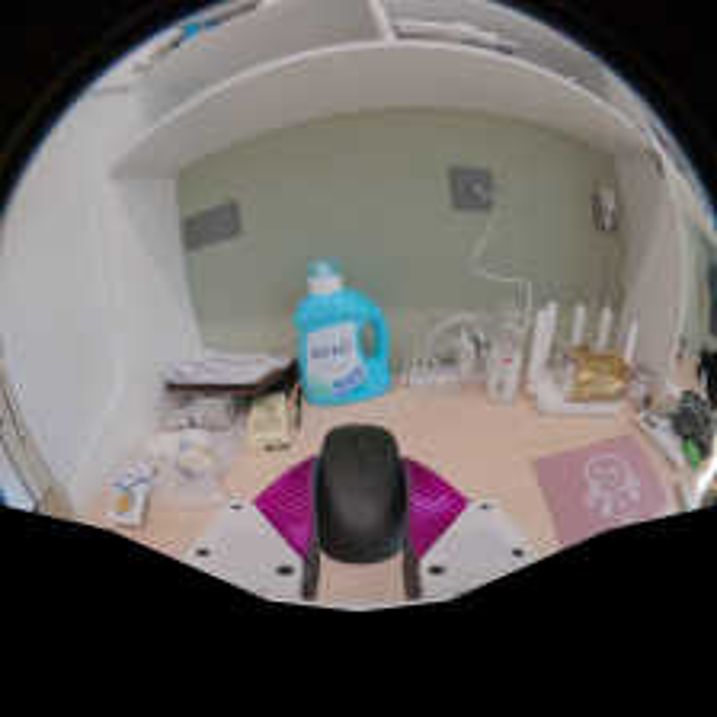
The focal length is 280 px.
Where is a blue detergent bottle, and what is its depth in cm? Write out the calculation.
Pixel: (334, 366)
Edge pixels: (337, 268), (348, 402)
Size in the image = sqrt((348 - 337)**2 + (402 - 268)**2) = 134 px
True size ~ 25.5 cm
Distance from the camera = focal length * true size / size in the image = 280 * 25.5 / 134 = 53.3 cm
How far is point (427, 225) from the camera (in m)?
0.507
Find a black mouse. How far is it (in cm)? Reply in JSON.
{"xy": [363, 500], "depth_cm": 11.3}
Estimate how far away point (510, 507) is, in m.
0.286
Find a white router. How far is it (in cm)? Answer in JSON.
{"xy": [542, 385], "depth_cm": 46.3}
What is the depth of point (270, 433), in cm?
44.3
